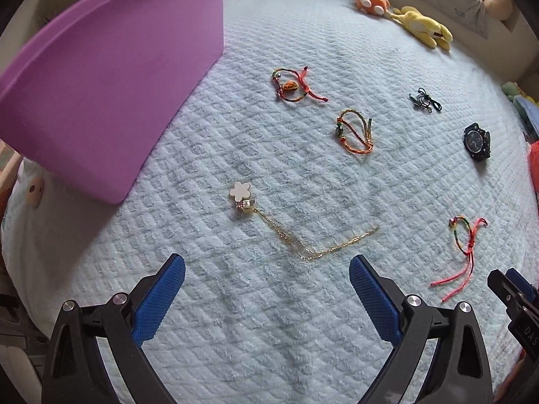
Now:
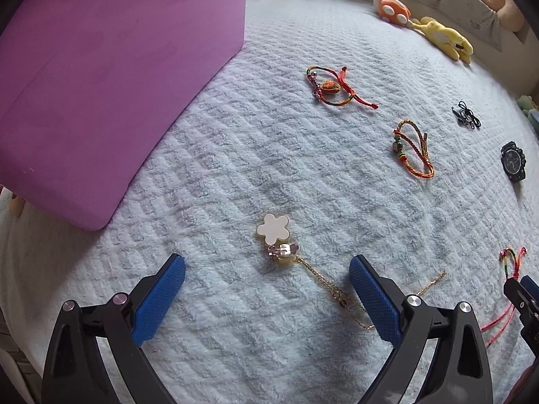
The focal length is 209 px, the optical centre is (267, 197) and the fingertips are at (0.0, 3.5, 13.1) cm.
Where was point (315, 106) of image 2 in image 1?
[276, 103]
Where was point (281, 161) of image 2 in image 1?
[247, 146]
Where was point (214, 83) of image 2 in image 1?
[200, 88]
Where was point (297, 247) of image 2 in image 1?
[253, 201]
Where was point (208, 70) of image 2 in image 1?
[195, 76]
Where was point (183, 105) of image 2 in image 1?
[176, 107]
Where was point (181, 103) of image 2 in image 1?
[175, 105]
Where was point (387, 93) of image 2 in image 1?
[341, 87]
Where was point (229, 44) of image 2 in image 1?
[211, 50]
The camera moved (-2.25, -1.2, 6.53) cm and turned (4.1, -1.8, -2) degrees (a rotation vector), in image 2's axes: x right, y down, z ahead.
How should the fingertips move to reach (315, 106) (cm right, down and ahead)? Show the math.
Same point in image 1: (276, 103)
Lens distortion: too large to triangulate
Depth by eye ≈ 17.8 cm
Right of the camera ≈ 4.5 cm
Down from the camera ≈ -8.5 cm
From the fingertips = (right, down, depth) - fingertips = (4.5, -8.5, 17.8) - (0.0, 3.5, 13.1) = (4.5, -12.0, 4.7) cm
Between the fingers? no
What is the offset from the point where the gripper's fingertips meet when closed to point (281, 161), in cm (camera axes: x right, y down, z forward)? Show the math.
Same point in image 1: (247, 146)
Lens distortion: small
Corrected for the turn = (247, 146) rotated by (-4.1, 1.8, 2) degrees = (255, 161)
Disparity in x = 255 - 281 = -26 px
Pixels from centre = 255 - 267 = -12 px
Depth = (focal length * move right - pixels from centre * move ahead) / disparity = (209 * (-2.25) - (-12) * 6.53) / (-26) = (-470.25 - (-78.36)) / (-26) = -391.89 / (-26) = 15.1 cm
Right of the camera = (x - centre x) * depth / focal length = (281 - 267) * 15.1 / 209 = 1.0 cm
Down from the camera = (y - centre y) * depth / focal length = (161 - 197) * 15.1 / 209 = -2.6 cm
From the fingertips = (right, down, depth) - fingertips = (1.0, -2.6, 15.1) - (0.0, 3.5, 13.1) = (1.0, -6.1, 2.0) cm
Between the fingers? no
